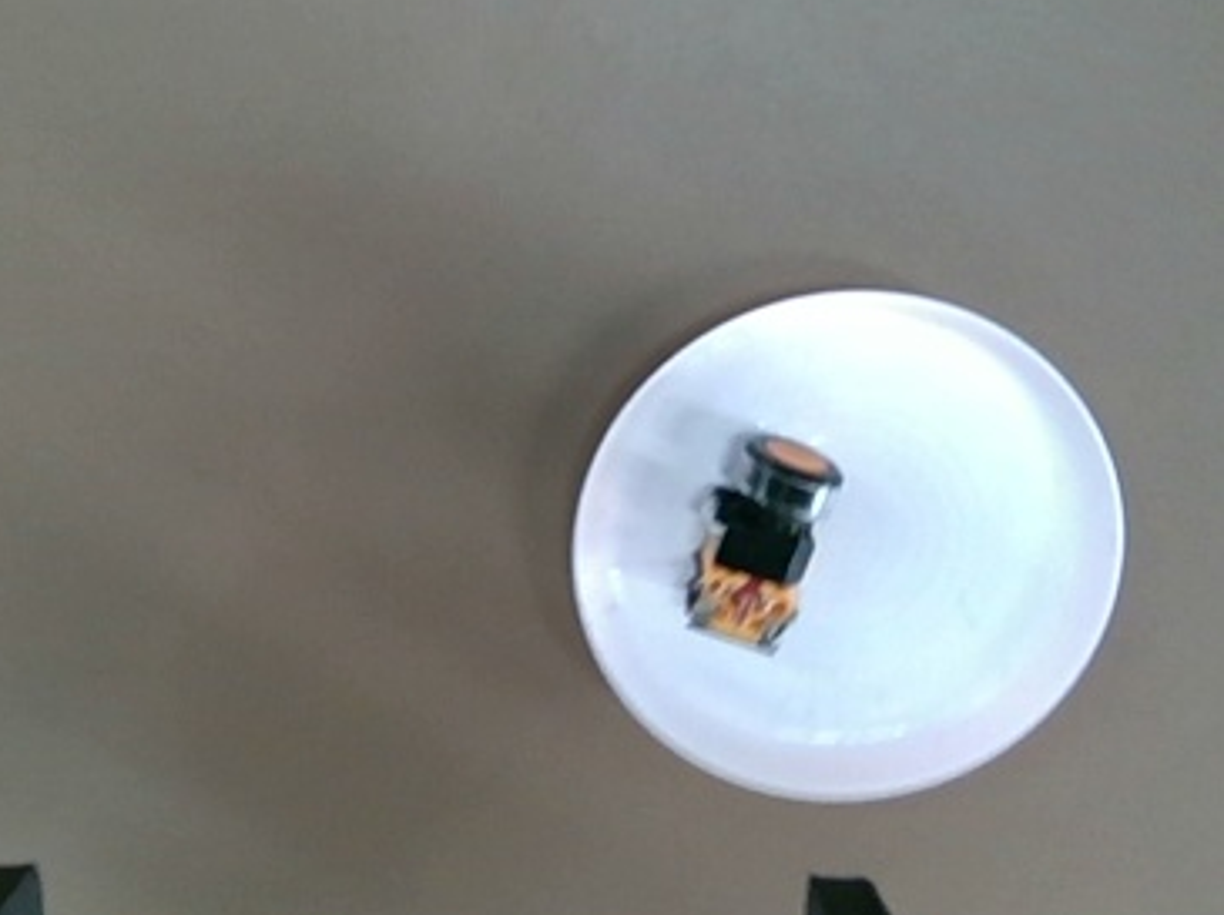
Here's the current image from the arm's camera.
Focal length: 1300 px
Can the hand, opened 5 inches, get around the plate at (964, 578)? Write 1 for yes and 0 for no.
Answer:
0
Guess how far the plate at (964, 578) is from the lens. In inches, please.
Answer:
17.9 inches
